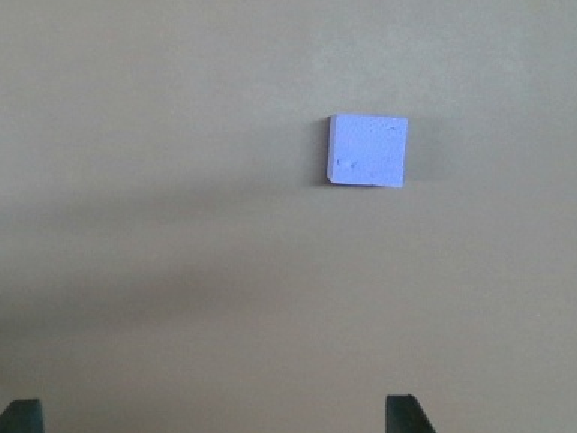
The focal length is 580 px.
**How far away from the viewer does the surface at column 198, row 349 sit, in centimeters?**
approximately 57.7 cm

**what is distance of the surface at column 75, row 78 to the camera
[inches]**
approximately 21.2 in

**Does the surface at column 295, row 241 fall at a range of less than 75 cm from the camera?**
yes

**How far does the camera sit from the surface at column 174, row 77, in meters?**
approximately 0.539 m

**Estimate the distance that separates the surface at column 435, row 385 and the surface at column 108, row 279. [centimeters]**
approximately 33.8 cm

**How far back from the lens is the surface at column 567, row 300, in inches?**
approximately 22.6 in

